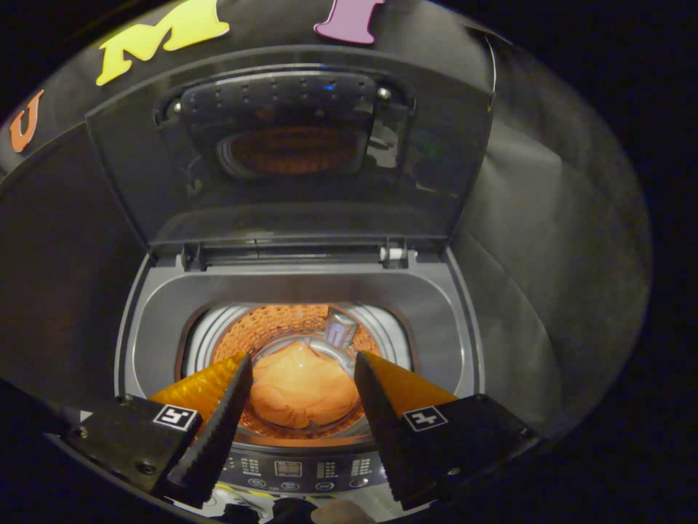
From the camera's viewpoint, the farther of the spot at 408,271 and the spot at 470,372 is the spot at 408,271.
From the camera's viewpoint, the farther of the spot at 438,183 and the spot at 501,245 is the spot at 501,245.
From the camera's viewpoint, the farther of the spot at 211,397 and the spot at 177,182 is the spot at 177,182.
